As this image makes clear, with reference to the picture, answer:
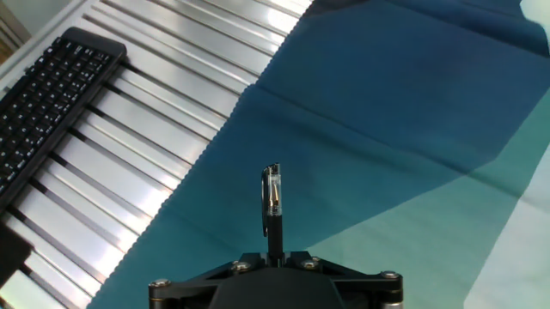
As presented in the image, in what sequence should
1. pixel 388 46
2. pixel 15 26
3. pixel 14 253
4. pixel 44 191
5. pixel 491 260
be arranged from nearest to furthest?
pixel 491 260 < pixel 14 253 < pixel 44 191 < pixel 388 46 < pixel 15 26

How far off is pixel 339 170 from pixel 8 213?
16.17 inches

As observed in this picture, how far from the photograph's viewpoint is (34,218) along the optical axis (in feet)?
1.552

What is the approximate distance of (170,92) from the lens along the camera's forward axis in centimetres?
54.3

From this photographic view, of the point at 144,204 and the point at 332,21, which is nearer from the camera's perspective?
the point at 144,204

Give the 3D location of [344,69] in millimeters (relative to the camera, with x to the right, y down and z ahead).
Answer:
(91, -126, 537)

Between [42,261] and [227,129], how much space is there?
10.44 inches

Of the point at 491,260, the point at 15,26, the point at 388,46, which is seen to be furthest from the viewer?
the point at 15,26

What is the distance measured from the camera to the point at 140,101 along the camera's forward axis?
54.0cm

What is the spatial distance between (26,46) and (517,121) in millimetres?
720

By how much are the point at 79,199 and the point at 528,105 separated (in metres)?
0.572

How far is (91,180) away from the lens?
0.492 metres

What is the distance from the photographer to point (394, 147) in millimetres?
478

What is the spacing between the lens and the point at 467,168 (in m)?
0.459

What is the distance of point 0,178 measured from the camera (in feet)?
1.560

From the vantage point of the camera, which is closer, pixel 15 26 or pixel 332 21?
pixel 332 21

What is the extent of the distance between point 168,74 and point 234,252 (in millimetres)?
279

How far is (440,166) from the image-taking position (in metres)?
0.463

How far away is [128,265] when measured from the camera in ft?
1.438

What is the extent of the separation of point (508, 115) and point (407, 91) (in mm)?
124

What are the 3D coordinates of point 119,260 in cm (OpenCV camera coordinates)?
(-18.0, 11.4, 44.2)

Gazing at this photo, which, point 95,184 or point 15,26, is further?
point 15,26

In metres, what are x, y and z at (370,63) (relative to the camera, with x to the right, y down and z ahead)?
(0.128, -0.134, 0.539)
